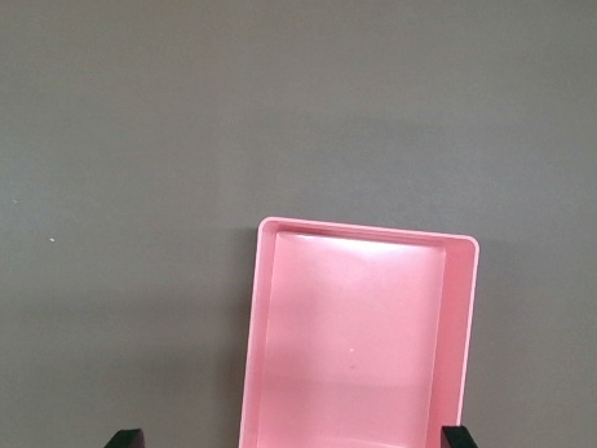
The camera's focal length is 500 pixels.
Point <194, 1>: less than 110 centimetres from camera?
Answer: Yes
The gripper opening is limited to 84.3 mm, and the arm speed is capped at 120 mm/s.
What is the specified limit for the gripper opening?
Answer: The gripper opening is limited to 84.3 mm.
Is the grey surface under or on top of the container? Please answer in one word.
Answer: Under
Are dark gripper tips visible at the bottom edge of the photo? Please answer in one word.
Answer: Yes
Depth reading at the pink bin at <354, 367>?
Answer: Somewhere near 63.2 centimetres.
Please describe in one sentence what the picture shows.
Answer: The picture shows an empty pink rectangular tray on a plain grey surface, with two dark gripper tips visible at the bottom edge.
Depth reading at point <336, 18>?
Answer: About 64.7 centimetres.
